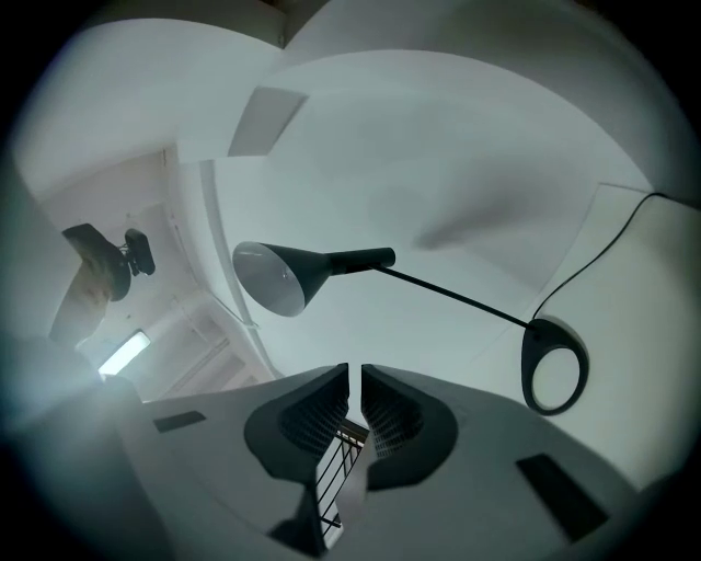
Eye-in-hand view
Can you tell me whether pixel <391, 250> or pixel <211, 239> is closer to the camera?
Answer:
Pixel <391, 250>
Between pixel <429, 174> and pixel <244, 366>, what's closest to the camera?
Answer:
Pixel <429, 174>
distance from camera to pixel <290, 330> (inches)?
Answer:
36.4 inches
